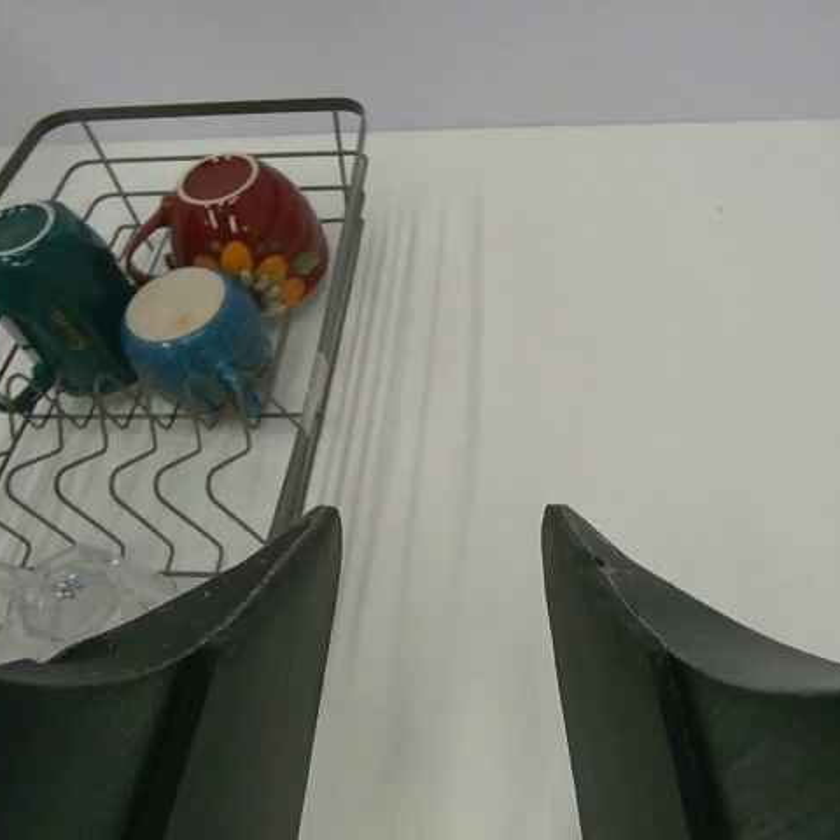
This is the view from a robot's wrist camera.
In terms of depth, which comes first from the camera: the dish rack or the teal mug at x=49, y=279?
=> That would be the teal mug.
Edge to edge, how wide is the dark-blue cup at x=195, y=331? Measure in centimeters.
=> Best guess: 8.5 cm.
